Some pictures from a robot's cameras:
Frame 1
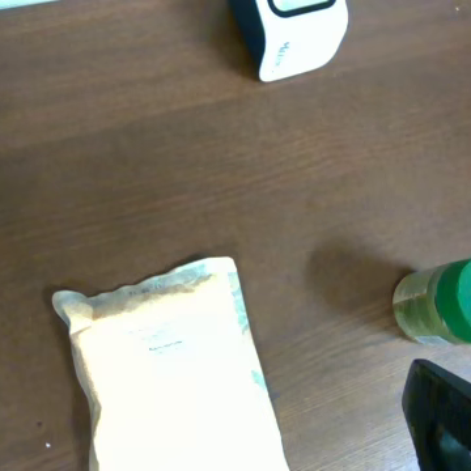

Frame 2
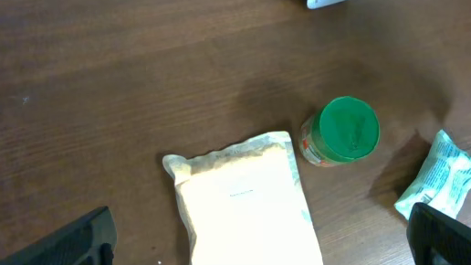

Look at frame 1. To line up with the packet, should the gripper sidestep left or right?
left
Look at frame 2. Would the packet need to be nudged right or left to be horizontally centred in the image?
left
